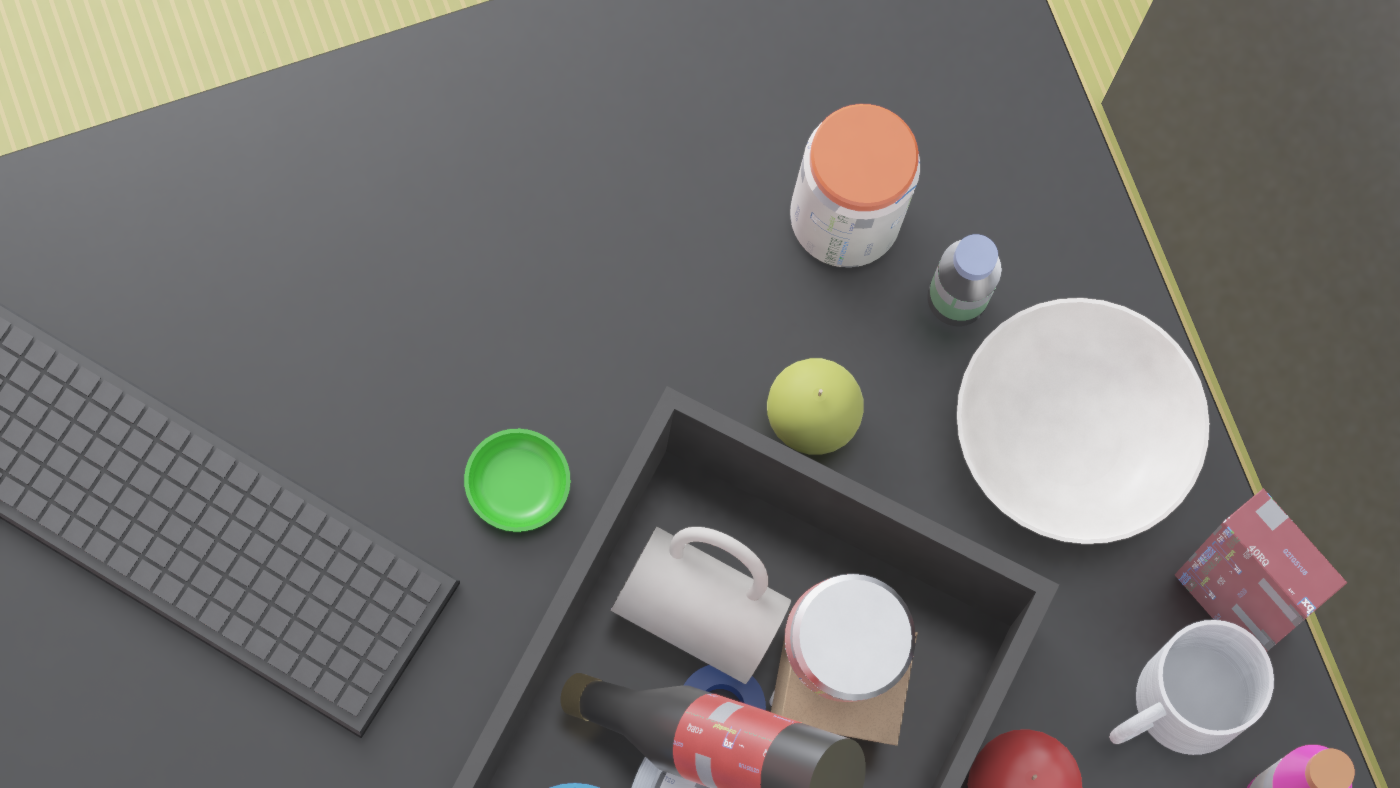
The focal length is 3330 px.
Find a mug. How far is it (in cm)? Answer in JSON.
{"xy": [1201, 689], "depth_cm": 236.8}
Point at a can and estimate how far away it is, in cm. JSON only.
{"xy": [850, 638], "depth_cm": 224.0}
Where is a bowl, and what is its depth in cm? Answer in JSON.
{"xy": [517, 480], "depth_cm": 237.9}
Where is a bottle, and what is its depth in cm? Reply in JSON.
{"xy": [717, 737], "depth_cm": 218.8}
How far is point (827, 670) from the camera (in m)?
2.23
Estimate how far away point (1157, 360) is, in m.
2.40
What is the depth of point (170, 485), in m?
2.35
